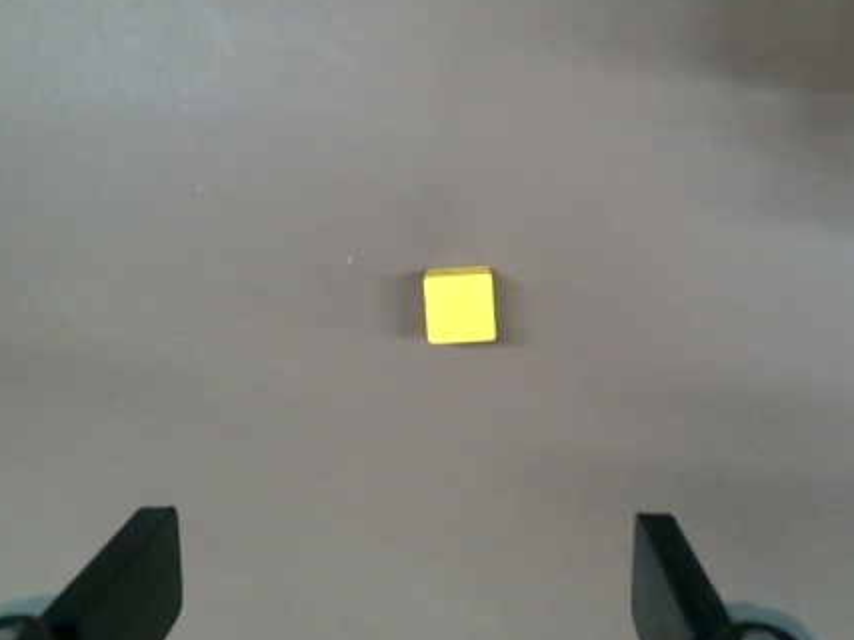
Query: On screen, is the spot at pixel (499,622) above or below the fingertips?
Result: below
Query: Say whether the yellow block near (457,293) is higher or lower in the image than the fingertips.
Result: higher
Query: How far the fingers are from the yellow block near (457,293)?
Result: 400 mm
